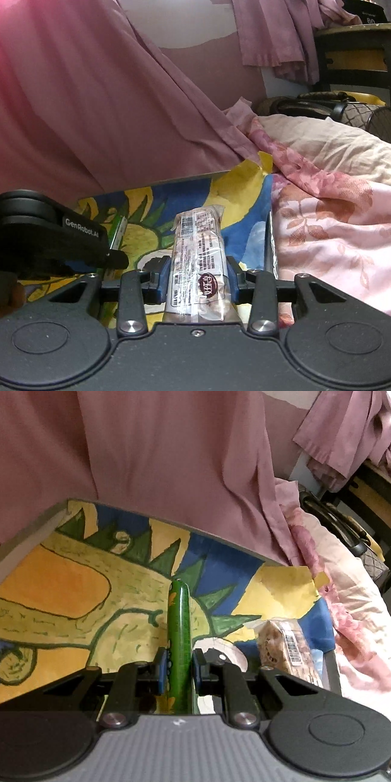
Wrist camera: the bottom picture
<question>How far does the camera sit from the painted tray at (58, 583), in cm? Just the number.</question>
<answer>19.4</answer>
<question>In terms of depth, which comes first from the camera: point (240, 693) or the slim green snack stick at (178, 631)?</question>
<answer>point (240, 693)</answer>
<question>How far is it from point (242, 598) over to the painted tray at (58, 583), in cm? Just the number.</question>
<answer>20.4</answer>
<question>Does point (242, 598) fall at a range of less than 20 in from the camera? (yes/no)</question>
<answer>Yes</answer>
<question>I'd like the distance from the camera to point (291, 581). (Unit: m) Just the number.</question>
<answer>0.273</answer>
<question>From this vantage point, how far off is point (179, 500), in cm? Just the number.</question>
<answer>35.3</answer>
